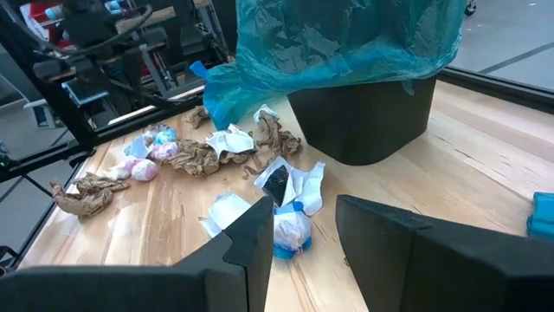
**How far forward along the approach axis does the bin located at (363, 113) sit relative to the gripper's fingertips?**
8.2 inches

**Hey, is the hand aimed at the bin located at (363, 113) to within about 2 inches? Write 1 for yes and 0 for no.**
0

